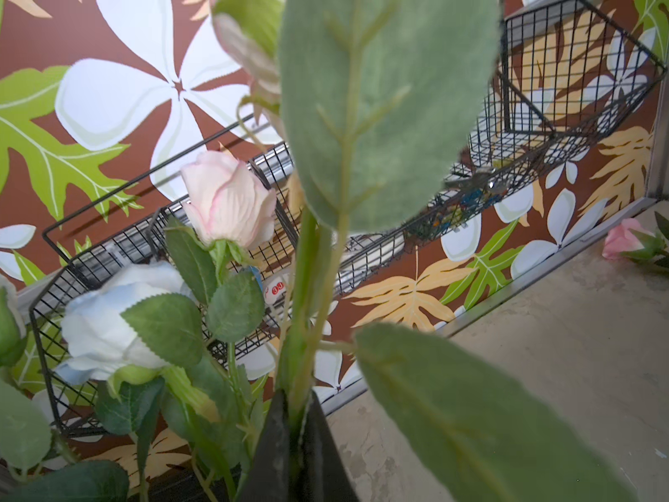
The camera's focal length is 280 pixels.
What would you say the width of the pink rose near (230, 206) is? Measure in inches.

2.2 in or so.

